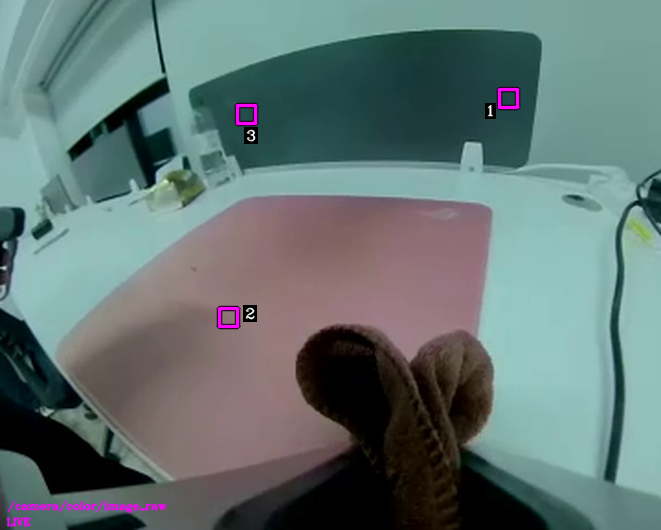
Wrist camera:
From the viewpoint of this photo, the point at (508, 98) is 0.384 metres away.
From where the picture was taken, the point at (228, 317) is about 0.253 metres away.
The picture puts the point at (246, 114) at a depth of 0.661 metres.
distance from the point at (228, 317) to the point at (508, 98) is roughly 0.526 metres
